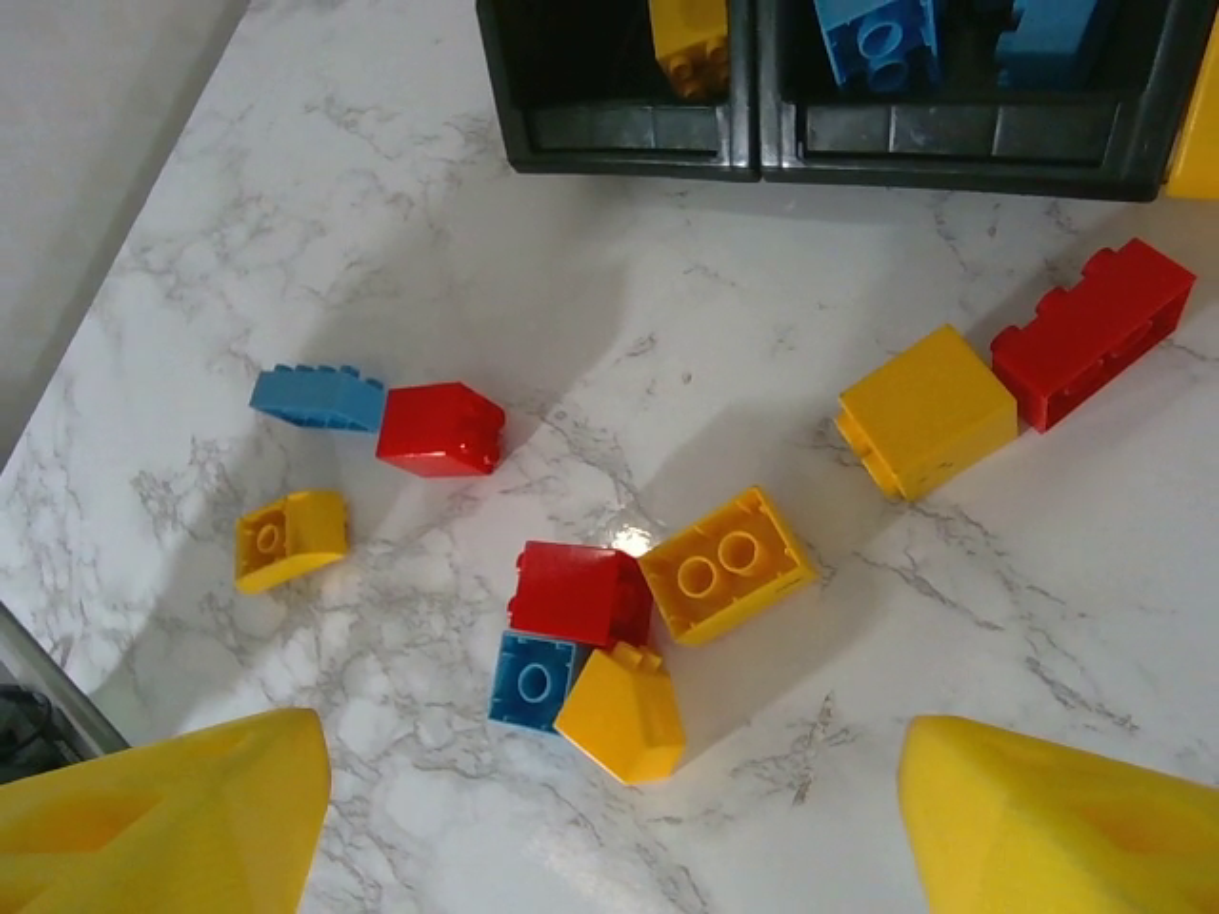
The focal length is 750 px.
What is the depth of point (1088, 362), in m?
0.20
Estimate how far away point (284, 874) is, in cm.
8.4
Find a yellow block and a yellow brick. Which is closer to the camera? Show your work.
Yellow block: pixel (926, 410), depth ≈ 21.4 cm
Yellow brick: pixel (292, 537), depth ≈ 33.7 cm
Depths: 21.4 < 33.7
Answer: yellow block
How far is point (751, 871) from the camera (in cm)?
22.9
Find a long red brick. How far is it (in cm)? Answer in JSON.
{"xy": [1115, 328], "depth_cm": 19.8}
